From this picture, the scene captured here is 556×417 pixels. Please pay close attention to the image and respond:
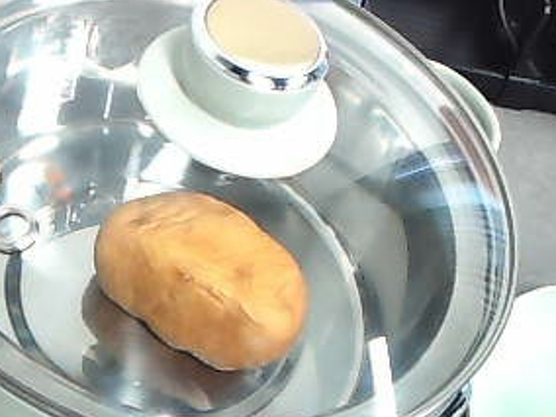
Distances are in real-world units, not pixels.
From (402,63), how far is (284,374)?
14.7cm

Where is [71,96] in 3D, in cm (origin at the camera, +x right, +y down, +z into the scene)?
(-9.3, -5.0, 40.3)

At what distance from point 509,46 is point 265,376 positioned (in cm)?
36.1

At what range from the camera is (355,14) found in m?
0.405

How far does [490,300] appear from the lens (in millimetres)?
335

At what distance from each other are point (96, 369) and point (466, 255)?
0.165 metres

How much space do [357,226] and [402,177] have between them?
0.041m

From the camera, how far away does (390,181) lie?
1.347ft

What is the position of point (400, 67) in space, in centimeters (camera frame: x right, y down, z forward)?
(5.4, -6.2, 40.2)

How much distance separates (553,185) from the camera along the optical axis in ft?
2.003

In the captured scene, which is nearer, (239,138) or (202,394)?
(239,138)

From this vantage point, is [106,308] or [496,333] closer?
[496,333]

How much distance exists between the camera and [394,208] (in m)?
0.409

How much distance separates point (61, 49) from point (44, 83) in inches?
0.64

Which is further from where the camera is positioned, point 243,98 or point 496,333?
point 496,333

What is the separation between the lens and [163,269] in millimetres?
348

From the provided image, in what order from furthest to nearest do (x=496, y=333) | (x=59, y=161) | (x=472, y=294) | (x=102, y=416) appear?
(x=59, y=161)
(x=472, y=294)
(x=496, y=333)
(x=102, y=416)

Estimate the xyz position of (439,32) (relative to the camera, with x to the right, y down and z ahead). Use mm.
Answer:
(117, -127, 667)

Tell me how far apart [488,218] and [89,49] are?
18.5cm

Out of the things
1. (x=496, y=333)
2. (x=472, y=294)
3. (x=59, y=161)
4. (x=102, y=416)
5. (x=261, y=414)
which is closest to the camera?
(x=102, y=416)

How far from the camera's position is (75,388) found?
25.9cm

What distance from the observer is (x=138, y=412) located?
0.259 meters

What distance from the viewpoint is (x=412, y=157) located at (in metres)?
0.399
